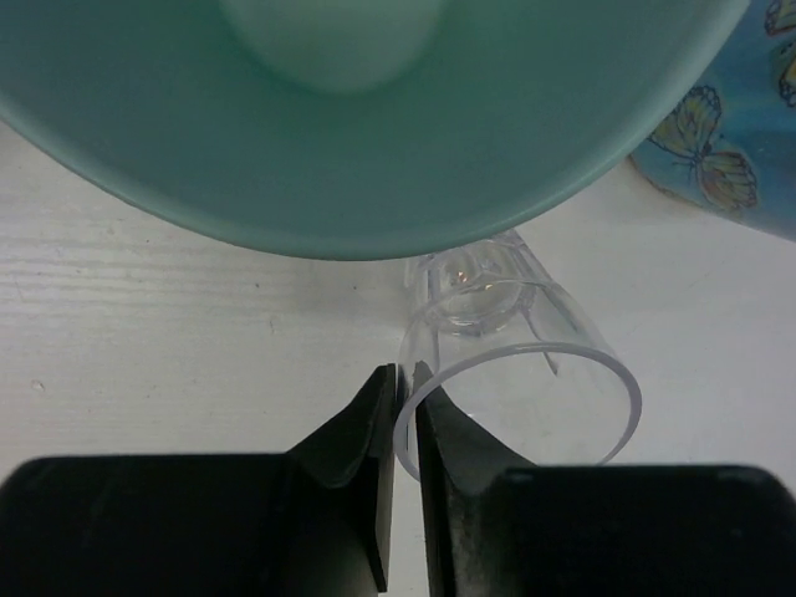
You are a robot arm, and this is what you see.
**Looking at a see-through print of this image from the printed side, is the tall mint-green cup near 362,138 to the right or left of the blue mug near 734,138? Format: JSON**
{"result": "left"}

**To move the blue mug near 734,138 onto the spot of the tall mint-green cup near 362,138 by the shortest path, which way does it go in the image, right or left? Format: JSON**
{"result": "left"}

